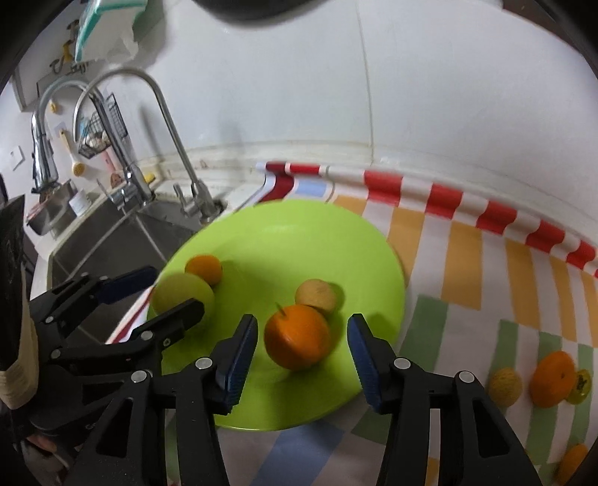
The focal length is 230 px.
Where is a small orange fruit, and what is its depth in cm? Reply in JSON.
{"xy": [206, 267], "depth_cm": 18.7}
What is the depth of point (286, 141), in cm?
28.4
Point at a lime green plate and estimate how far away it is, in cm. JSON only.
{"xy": [268, 247], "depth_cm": 22.4}
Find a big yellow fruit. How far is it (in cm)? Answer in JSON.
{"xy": [173, 289], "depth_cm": 14.6}
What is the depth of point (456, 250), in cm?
18.6
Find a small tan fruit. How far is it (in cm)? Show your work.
Position in the image: (316, 294)
Opposite edges: (298, 287), (336, 301)
Apparent size = √((336 − 298)² + (301 − 287)²) = 40 px
Physical size ≈ 2.8 cm
Distance = focal length × physical size ÷ apparent size = 230 × 2.8 ÷ 40 = 16.1 cm
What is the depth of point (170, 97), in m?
0.303
